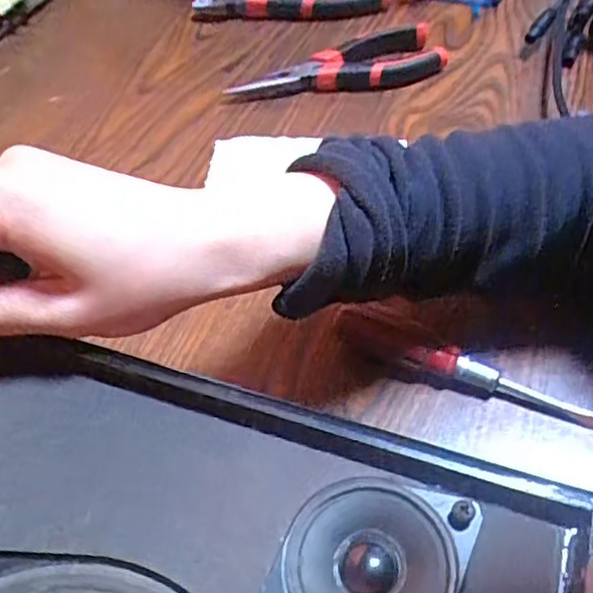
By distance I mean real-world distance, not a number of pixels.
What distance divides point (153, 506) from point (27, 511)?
40 mm

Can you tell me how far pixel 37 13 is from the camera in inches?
22.98

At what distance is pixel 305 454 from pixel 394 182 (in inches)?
4.23

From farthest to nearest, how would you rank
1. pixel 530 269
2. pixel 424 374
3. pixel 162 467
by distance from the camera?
pixel 424 374, pixel 530 269, pixel 162 467

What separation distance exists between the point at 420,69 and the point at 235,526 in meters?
0.363

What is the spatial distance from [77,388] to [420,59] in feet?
1.130

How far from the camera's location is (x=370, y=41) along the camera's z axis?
47.6 centimetres

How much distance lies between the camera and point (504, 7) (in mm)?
507

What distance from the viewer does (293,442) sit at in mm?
217

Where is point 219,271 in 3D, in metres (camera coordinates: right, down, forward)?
(-0.027, -0.009, 0.233)

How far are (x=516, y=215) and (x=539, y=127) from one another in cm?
4.7

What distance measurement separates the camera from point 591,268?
0.966 ft

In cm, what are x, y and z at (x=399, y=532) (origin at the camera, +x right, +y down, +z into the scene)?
(3.2, 7.2, 19.9)

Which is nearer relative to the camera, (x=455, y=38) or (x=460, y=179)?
(x=460, y=179)

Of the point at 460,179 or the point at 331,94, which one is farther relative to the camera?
the point at 331,94

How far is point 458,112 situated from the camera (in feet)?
1.445

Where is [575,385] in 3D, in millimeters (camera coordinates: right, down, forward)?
(137, 44, 317)

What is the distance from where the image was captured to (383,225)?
244 mm

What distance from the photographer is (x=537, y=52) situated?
1.504 feet

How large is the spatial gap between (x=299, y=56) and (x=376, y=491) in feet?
1.172

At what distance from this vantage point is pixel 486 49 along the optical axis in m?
0.479

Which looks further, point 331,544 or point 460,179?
point 460,179

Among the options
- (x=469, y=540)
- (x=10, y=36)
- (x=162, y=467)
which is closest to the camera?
(x=469, y=540)
